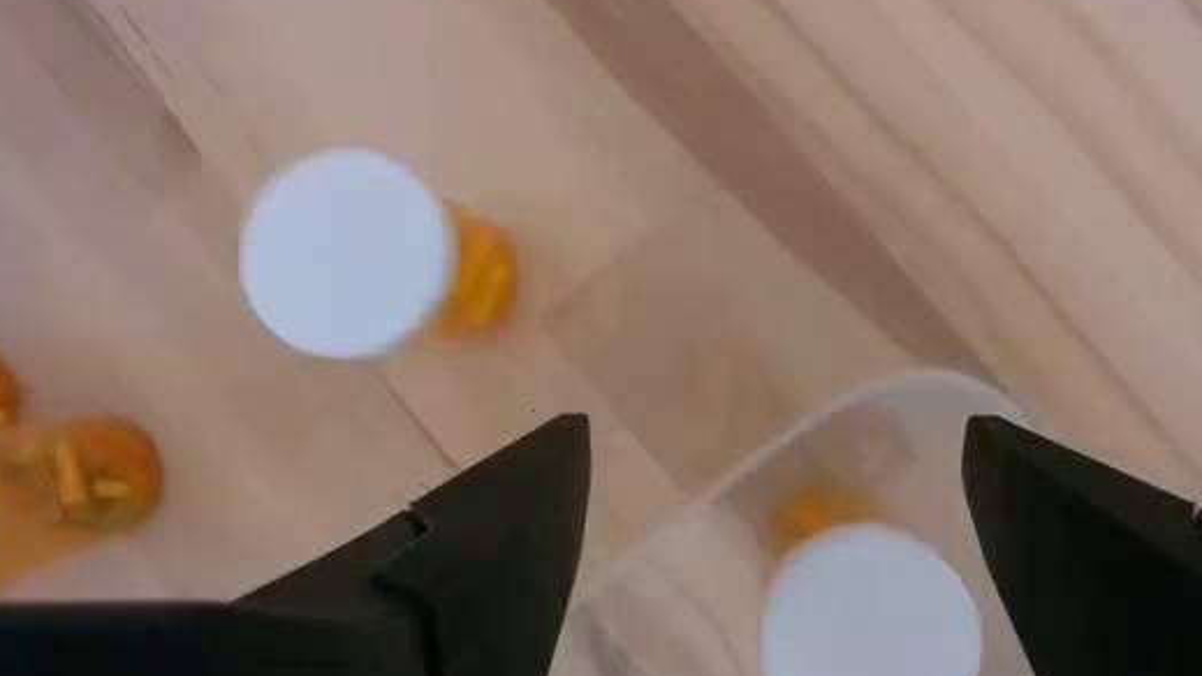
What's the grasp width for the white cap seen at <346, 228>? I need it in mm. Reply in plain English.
The white cap seen at <346, 228> is approximately 44 mm in width.
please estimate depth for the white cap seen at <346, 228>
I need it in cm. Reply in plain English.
The distance between the lens and the white cap seen at <346, 228> is 15.7 cm.
